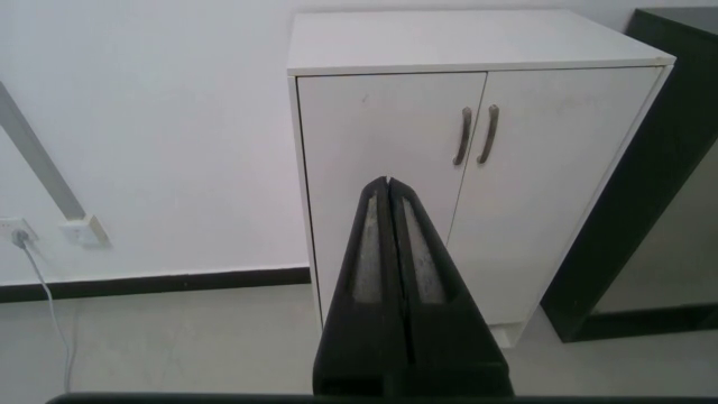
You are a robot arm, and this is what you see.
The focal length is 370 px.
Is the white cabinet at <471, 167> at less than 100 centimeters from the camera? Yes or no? Yes.
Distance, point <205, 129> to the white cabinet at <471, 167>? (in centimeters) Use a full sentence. The white cabinet at <471, 167> lies at a distance from point <205, 129> of about 53.6 centimeters.
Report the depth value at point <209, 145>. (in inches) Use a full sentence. The distance between the lens and point <209, 145> is 30.8 inches.
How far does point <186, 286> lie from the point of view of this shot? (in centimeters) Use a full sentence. In this image, the depth of point <186, 286> is roughly 105.5 centimeters.
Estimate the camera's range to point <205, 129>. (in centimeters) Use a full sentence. The distance from the camera to point <205, 129> is 75.8 centimeters.
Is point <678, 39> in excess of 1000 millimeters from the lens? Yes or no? No.
